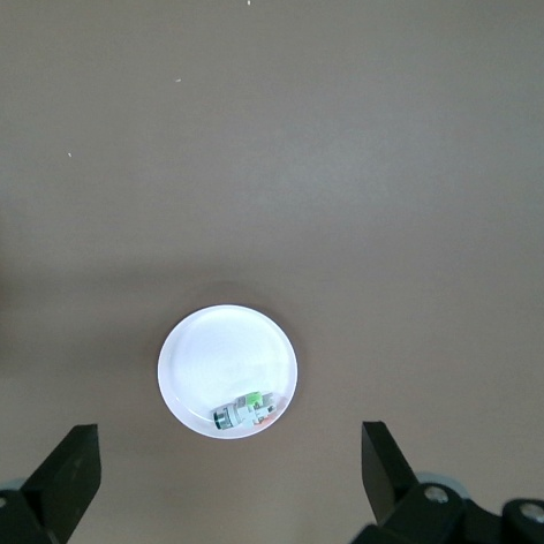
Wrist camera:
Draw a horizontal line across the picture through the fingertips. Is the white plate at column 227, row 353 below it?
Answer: no
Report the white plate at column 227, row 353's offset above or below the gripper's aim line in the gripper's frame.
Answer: 10.1 cm down
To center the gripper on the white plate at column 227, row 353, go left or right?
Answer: left
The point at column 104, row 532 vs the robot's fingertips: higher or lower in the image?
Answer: lower
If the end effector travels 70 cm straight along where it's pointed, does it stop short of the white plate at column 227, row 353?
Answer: no
